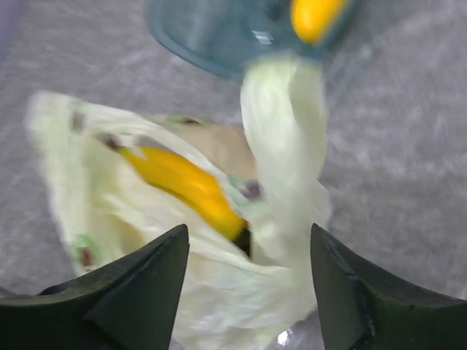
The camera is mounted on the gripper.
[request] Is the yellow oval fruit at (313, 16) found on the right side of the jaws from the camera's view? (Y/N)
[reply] Y
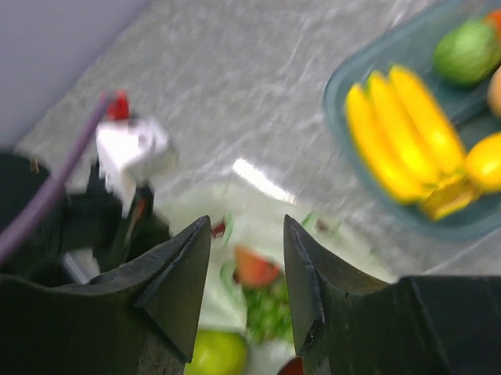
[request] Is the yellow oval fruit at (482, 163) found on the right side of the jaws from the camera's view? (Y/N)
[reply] Y
